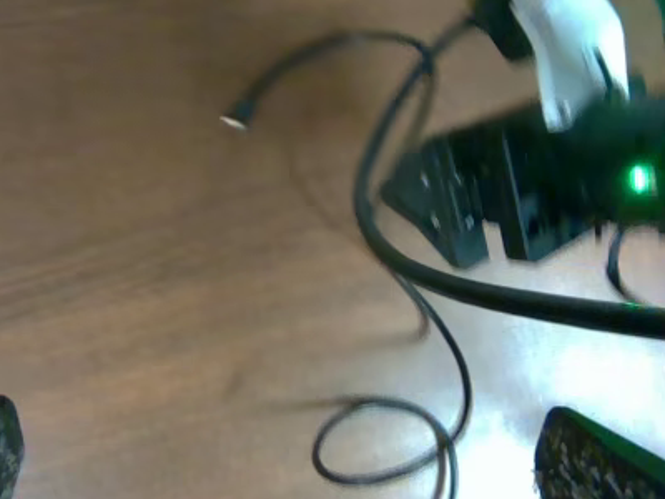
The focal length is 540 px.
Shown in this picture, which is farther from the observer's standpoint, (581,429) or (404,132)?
(404,132)

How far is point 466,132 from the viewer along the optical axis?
24.8cm

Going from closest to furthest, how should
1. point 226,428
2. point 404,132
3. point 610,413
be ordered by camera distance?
point 226,428 < point 404,132 < point 610,413

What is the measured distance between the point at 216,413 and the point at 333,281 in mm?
126

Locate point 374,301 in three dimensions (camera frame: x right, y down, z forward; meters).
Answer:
(0.031, 0.039, 0.413)

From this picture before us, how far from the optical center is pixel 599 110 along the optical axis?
9.08 inches

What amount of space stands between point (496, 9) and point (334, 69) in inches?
6.76

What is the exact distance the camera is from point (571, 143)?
235 millimetres

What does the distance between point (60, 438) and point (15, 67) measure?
251mm

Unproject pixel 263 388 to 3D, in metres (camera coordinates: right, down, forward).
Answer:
(-0.051, 0.101, 0.391)

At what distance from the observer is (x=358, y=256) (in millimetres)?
408

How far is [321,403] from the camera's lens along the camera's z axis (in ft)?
1.325

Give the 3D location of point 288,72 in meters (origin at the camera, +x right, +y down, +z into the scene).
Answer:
(-0.033, -0.129, 0.388)

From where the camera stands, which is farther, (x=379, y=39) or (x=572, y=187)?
(x=379, y=39)

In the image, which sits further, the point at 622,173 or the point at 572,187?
the point at 572,187

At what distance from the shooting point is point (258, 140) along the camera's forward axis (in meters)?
0.384

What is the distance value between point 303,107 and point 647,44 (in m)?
0.307

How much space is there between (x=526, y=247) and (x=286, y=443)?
0.242 meters

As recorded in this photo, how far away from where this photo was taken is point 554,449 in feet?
0.317

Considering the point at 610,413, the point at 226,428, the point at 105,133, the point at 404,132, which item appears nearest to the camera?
the point at 105,133

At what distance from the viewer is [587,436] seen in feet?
0.287

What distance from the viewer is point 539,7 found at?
0.231 metres

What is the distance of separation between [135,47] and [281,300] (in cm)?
20.4
